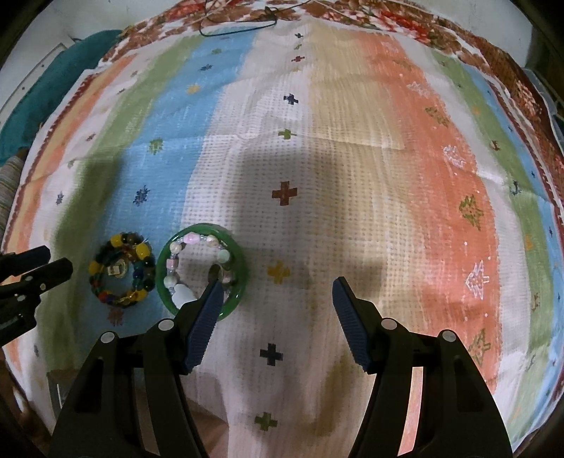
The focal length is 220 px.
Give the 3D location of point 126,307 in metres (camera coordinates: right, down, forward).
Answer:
(-0.132, 0.066, 0.142)

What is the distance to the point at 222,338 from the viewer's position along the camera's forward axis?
0.132 m

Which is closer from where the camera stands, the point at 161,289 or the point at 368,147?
the point at 161,289

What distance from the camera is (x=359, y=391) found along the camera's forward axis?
0.112 m

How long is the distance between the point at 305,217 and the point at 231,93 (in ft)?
0.580

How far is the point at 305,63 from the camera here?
0.230 meters

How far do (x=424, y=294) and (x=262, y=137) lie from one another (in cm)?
19.0

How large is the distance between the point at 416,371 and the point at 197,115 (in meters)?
0.316

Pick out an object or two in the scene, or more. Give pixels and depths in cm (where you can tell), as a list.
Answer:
- pale bead bracelet (192, 260)
- striped cloth (352, 169): 16.8 cm

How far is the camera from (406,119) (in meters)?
0.192

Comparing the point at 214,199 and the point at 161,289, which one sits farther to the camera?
the point at 214,199

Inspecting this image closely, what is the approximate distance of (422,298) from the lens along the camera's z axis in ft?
0.440

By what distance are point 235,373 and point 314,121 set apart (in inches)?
8.80

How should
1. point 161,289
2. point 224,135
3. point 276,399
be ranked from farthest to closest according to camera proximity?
point 224,135, point 161,289, point 276,399

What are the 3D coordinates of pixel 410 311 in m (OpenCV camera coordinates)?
(0.095, 0.060, 0.131)

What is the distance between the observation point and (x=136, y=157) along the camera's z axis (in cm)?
19.4

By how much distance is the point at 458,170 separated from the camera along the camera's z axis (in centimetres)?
16.9

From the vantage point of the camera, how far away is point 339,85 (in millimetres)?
213
